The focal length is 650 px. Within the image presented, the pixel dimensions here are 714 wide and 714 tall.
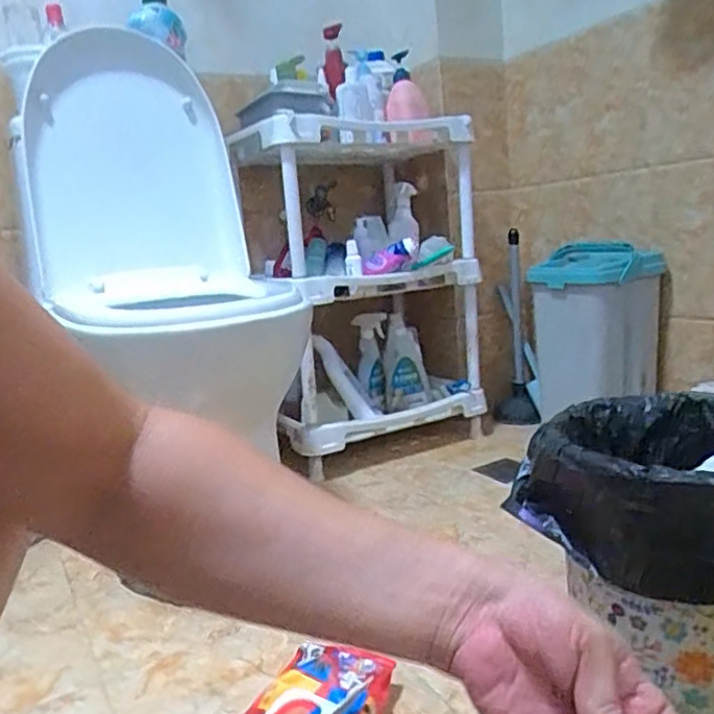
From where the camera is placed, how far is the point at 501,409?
1.622 metres

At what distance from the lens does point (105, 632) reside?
2.749ft

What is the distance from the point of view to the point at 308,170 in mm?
1528

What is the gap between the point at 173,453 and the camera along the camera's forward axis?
364 mm

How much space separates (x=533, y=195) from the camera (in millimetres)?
1529

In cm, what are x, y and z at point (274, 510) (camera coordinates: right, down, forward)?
(-4.6, 8.5, 36.1)

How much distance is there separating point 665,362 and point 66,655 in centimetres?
116.8

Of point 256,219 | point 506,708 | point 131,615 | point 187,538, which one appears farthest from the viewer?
point 256,219

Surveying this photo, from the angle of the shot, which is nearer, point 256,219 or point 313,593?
point 313,593

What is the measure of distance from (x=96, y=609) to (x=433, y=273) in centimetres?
87.1

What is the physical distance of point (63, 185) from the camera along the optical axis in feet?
3.731

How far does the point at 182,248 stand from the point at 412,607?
942 millimetres

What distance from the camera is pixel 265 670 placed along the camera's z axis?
74.5 cm

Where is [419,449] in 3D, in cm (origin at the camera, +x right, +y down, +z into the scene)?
(13.6, 20.2, 141.9)

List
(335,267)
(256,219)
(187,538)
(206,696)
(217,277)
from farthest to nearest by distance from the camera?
(256,219) > (335,267) > (217,277) > (206,696) > (187,538)

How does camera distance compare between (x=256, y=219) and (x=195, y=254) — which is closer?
(x=195, y=254)

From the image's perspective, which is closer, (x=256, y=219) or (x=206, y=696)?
(x=206, y=696)

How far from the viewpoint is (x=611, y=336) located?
133.4cm

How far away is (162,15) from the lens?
1.123m

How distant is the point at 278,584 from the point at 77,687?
1.769 ft

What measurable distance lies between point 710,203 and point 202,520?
115.9cm

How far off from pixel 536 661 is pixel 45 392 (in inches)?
10.98

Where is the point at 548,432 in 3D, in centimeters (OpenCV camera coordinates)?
(17.5, 6.9, 59.8)
